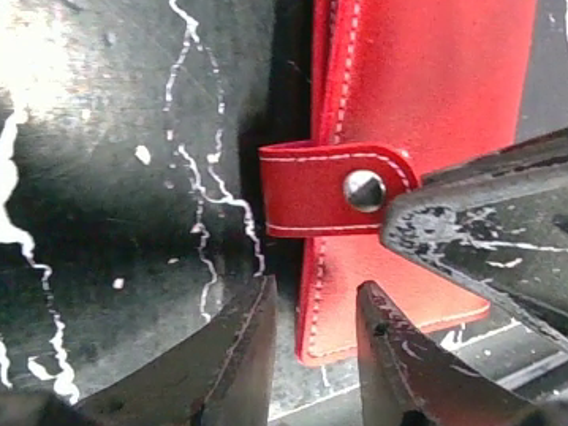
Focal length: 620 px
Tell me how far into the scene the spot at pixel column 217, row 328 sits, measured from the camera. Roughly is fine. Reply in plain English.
I'd say 106 mm.

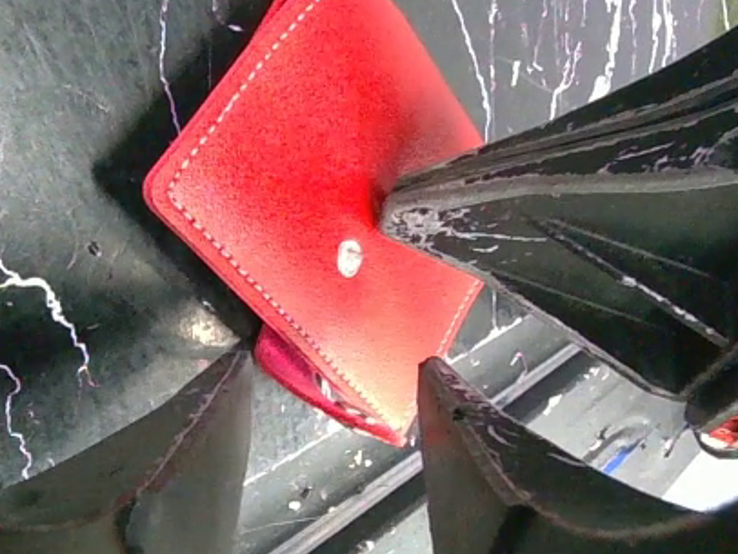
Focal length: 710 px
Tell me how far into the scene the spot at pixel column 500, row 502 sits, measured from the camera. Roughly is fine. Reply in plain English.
I'd say 73 mm.

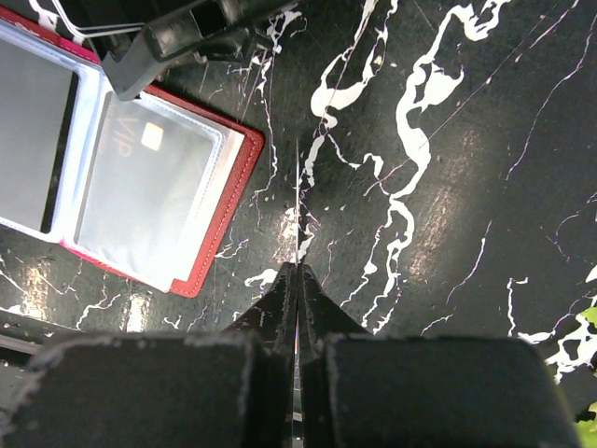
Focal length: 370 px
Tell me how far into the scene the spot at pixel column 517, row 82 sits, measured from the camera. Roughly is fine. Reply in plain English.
I'd say 165 mm.

